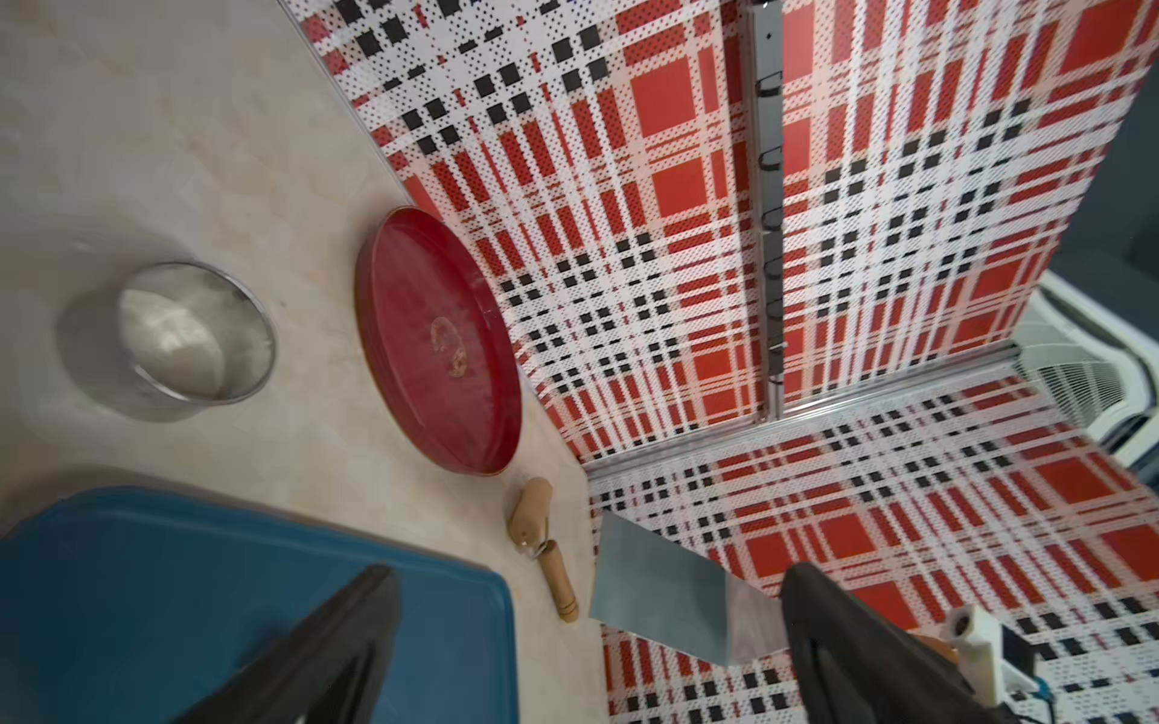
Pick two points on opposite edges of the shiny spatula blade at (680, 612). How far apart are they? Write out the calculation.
True size ≈ 7.0 cm
Endpoints: (666, 645), (705, 558)
Size in pixels = √((705 - 666)² + (645 - 558)²) = 95 px
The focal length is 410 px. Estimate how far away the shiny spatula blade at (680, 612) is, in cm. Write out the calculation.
Depth = focal length × true size / size in pixels = 410 × 7.0 / 95 = 30.2 cm
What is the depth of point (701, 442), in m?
0.939
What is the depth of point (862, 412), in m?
0.884
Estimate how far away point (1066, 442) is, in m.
0.730
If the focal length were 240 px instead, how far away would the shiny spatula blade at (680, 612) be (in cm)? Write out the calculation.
Depth = focal length × true size / size in pixels = 240 × 7.0 / 95 = 17.7 cm
